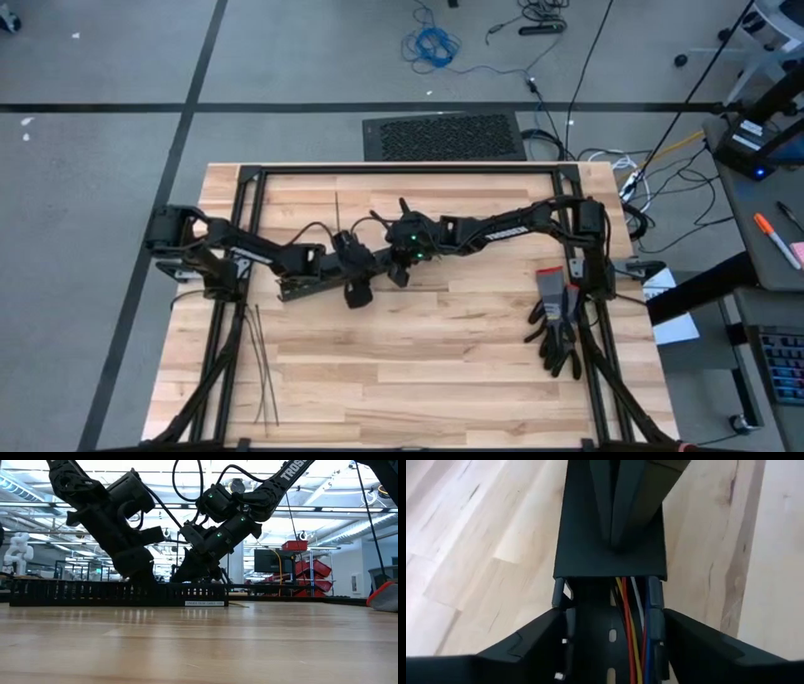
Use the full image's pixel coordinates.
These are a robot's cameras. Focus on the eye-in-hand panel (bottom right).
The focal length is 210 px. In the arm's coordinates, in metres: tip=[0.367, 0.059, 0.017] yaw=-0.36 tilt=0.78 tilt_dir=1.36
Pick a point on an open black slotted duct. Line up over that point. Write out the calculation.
Open black slotted duct: pixel (609, 656)
Going straight down, the gripper lands at: (616, 618)
Error right in the picture: about -0.004 m
Error up in the picture: about -0.018 m
Picture right, in the arm's axes = (cos(yaw), sin(yaw)) = (cos(-0.36), sin(-0.36)) = (0.936, -0.352)
Picture up, in the arm's axes = (-sin(yaw), cos(yaw)) = (0.352, 0.936)
Move = error right * picture right + error up * picture up = -0.004 * (0.936, -0.352) + (-0.018) * (0.352, 0.936) = (-0.010, -0.015) m
Target = tip + move = (0.367, 0.059) + (-0.010, -0.015) = (0.357, 0.044) m
Distance to move = sqrt((-0.010)^2 + (-0.015)^2) = 0.018 m
Lined up before the move (within 0.02 m)? 0.018 < 0.02, so yes
